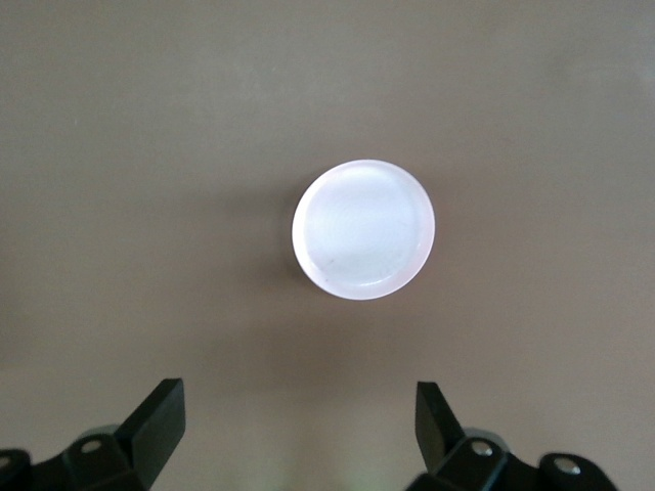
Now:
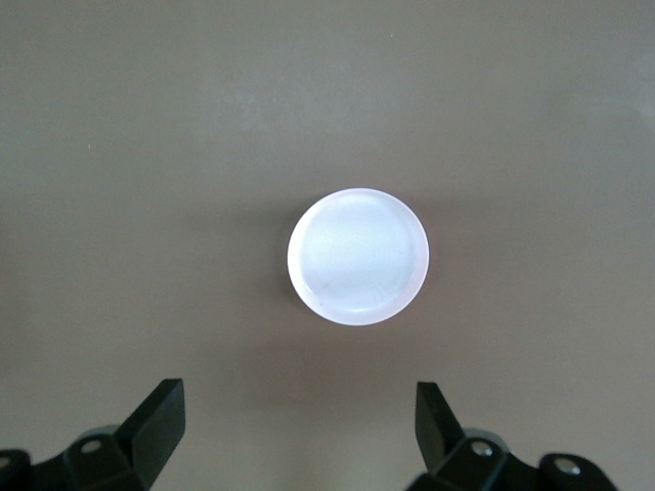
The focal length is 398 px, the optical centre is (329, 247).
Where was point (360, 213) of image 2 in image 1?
[365, 185]
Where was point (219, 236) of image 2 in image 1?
[219, 215]
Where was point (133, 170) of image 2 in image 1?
[125, 147]
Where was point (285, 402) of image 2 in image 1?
[292, 381]
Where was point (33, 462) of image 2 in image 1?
on the gripper
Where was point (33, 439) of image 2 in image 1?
[33, 437]
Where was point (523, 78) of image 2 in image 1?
[526, 42]
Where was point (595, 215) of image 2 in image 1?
[594, 181]
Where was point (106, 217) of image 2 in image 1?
[98, 198]
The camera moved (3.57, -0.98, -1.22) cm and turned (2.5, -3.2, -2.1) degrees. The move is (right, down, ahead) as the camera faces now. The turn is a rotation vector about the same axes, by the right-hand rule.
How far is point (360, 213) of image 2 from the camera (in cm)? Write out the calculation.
In image 1: (365, 185)
Lens distortion: small
Without the rotation = (365, 185) rotated by (-2.5, 3.2, 2.1) degrees = (389, 204)
Parallax in x = 389 − 360 = 29 px
Pixels from centre = 389 − 329 = 60 px
Depth = (focal length × move right − pixels from centre × move ahead) / parallax = (398 × 3.57 − 60 × (-1.22)) / 29 = (1420.86 − (-73.2)) / 29 = 1494.06 / 29 = 51.5 cm
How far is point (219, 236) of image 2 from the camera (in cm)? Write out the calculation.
In image 1: (219, 215)
Lens distortion: small
Without the rotation = (219, 215) rotated by (-2.5, 3.2, 2.1) degrees = (244, 229)
Parallax in x = 244 − 219 = 25 px
Pixels from centre = 244 − 329 = -85 px
Depth = (focal length × move right − pixels from centre × move ahead) / parallax = (398 × 3.57 − (-85) × (-1.22)) / 25 = (1420.86 − 103.7) / 25 = 1317.16 / 25 = 52.7 cm
